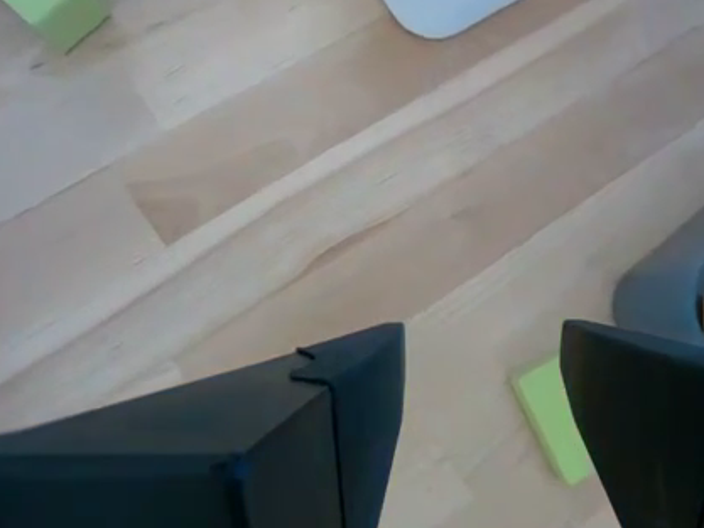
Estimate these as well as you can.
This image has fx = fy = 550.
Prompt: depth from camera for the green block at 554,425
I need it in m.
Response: 0.261

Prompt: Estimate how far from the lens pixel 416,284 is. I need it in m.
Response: 0.279

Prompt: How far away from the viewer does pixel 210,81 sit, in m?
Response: 0.282

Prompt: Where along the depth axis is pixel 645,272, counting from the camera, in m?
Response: 0.258

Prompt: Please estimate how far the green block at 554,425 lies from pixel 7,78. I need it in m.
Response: 0.309

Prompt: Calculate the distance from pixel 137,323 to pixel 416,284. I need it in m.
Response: 0.133

